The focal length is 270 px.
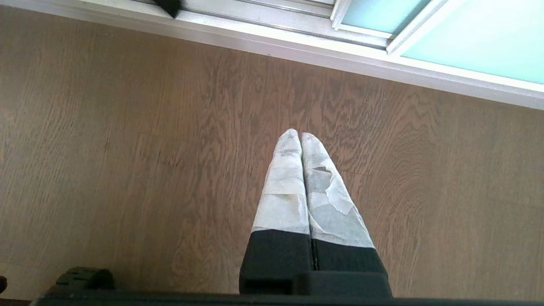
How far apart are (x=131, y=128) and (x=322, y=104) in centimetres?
43.4

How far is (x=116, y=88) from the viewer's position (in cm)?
61.1

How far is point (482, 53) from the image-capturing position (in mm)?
477

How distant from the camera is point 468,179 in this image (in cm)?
63.8

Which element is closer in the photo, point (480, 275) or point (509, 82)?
point (509, 82)

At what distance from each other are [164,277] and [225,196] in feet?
0.729

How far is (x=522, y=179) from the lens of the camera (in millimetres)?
645

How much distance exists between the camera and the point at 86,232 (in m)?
0.596

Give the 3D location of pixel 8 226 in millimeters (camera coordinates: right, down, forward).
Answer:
(-583, 156, 589)

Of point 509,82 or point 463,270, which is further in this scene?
point 463,270

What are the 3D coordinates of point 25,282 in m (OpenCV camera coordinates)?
(-0.541, 0.277, 0.586)

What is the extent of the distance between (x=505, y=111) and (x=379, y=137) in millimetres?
318

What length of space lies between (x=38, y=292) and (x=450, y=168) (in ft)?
3.110

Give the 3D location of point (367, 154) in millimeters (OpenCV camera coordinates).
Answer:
(215, -1, 628)

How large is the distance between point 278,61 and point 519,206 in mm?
666

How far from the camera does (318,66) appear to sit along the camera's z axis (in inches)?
24.73

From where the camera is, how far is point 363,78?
63.1 cm

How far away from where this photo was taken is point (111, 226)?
1.964 feet

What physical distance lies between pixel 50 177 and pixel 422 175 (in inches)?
33.18

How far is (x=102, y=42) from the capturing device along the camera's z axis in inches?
24.19
